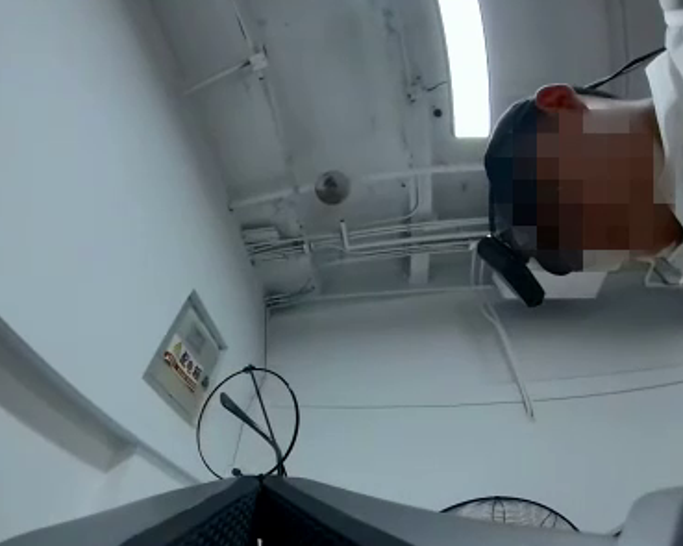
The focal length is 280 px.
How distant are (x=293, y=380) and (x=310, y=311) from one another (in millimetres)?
684

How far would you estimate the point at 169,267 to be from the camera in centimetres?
111.2

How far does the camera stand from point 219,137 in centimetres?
167.3

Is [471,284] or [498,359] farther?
[471,284]

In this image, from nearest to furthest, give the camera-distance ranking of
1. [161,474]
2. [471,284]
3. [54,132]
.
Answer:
[54,132], [161,474], [471,284]

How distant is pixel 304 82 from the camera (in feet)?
5.357

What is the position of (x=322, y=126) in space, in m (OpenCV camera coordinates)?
(-0.082, -0.938, 1.796)

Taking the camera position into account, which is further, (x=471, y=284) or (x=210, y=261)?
(x=471, y=284)

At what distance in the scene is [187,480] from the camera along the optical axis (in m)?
0.955

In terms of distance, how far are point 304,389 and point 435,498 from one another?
103.1cm

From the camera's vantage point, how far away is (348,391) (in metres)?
1.738

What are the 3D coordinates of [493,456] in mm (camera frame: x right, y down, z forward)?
(887, 922, 1317)

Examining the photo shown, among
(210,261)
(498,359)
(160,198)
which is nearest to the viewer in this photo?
(160,198)

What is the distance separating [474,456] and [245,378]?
1447 mm

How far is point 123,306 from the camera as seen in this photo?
2.612 feet

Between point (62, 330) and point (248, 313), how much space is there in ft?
4.613

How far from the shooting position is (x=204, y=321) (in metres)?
1.379

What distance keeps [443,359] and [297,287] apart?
4.137 feet

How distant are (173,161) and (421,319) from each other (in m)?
1.944

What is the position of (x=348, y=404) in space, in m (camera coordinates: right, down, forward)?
(0.076, 0.812, 1.663)

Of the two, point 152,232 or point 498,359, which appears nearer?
point 152,232

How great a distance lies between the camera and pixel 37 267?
49.5 cm

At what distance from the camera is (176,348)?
1.104 metres
